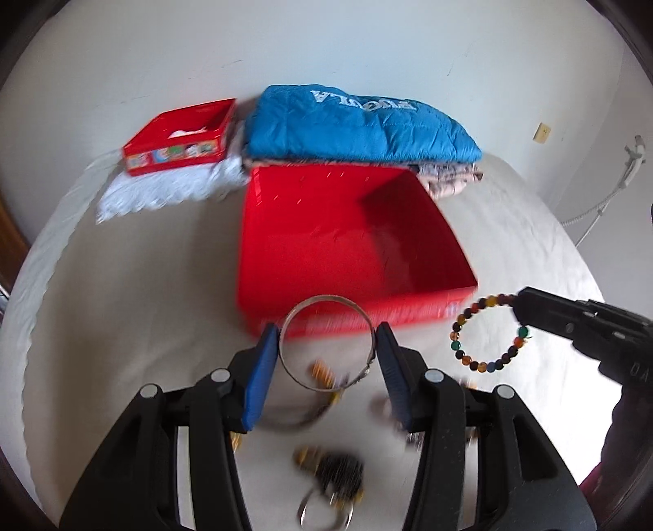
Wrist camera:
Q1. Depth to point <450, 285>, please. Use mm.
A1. ~290 millimetres

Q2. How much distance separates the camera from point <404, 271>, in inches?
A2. ~12.7 inches

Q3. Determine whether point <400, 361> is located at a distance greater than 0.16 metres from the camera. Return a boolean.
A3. False

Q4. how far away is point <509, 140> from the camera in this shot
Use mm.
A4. ~675 millimetres

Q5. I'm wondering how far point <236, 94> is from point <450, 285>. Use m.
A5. ~0.650 metres

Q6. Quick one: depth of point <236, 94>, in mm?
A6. ~505 millimetres

